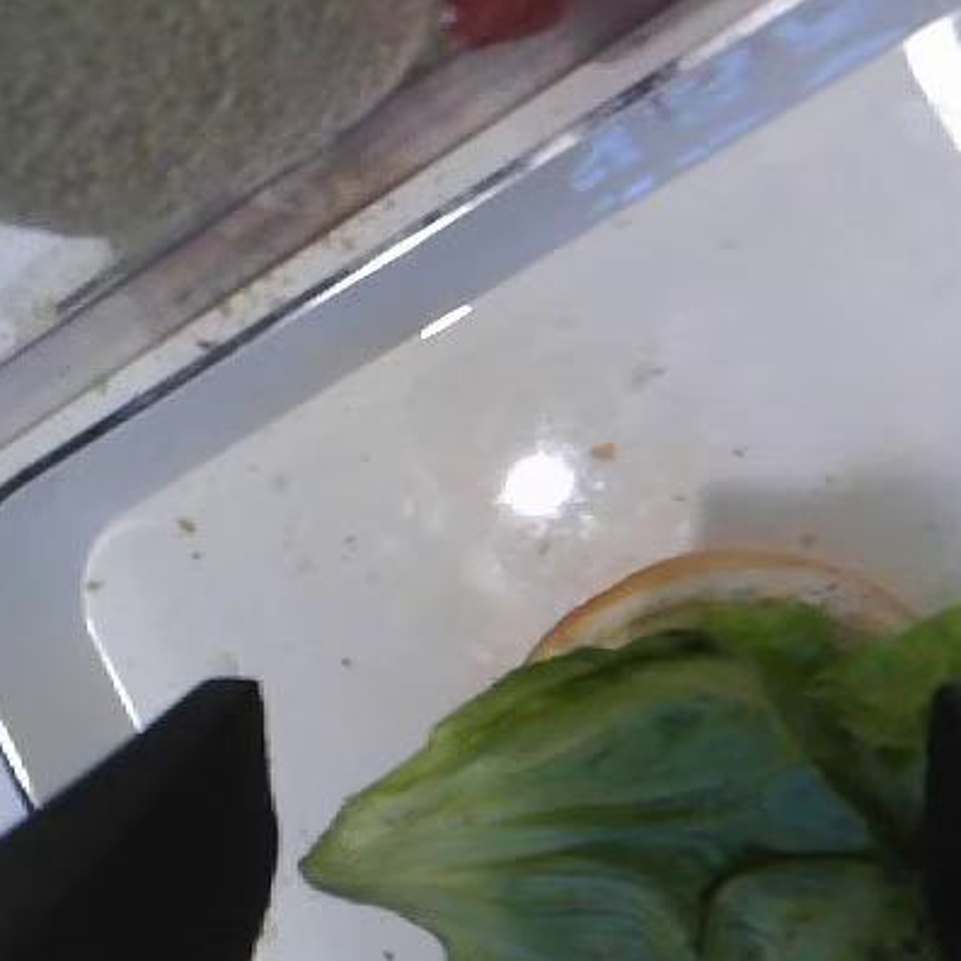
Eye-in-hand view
Prompt: What two moves in the plane perpendicular to the gripper's axis would put the TCP in line with the lettuce?
A. 0.007 metres right and 0.039 metres up B. 0.007 metres right and 0.039 metres down
Response: B

Prompt: How far forward, along the gripper's axis, is the lettuce from the tips of the jaws?
A. 0.036 metres B. 0.026 metres C. 0.051 metres D. 0.018 metres
Response: A

